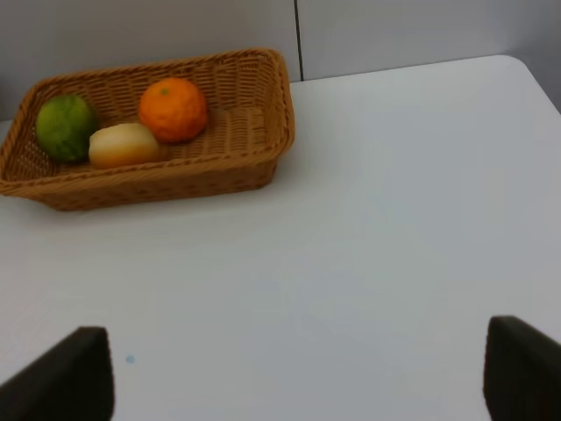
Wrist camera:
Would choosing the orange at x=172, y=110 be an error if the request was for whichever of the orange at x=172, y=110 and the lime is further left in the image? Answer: yes
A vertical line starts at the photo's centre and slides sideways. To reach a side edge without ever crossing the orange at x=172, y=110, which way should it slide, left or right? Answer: right
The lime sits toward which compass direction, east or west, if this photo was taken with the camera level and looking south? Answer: east
